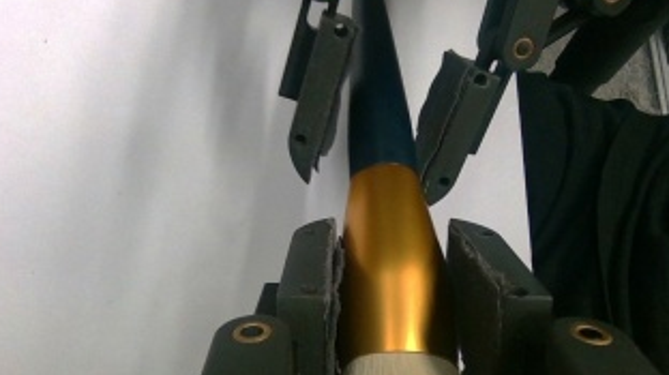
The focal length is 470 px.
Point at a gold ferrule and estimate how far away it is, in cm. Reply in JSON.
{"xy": [397, 318], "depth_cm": 7.3}
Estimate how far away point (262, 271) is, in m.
0.162
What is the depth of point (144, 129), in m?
0.165
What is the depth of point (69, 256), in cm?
14.9
